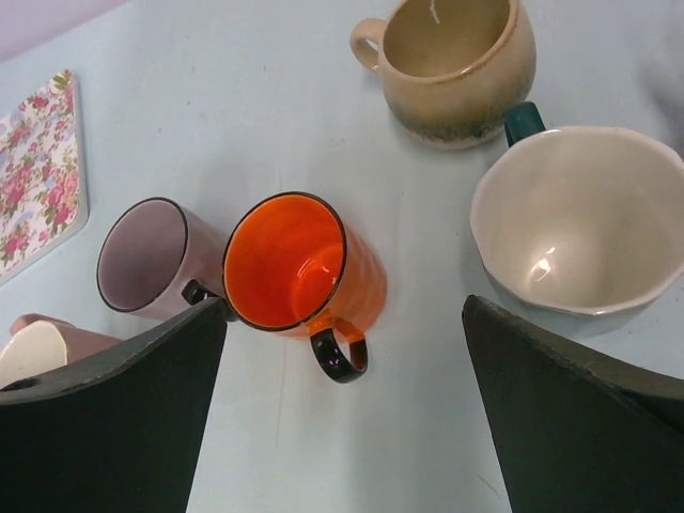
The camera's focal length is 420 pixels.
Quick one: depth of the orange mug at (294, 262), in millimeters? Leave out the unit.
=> 317
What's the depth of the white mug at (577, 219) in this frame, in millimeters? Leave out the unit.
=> 224
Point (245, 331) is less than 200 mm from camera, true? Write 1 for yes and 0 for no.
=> 0
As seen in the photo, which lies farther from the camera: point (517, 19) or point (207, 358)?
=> point (517, 19)
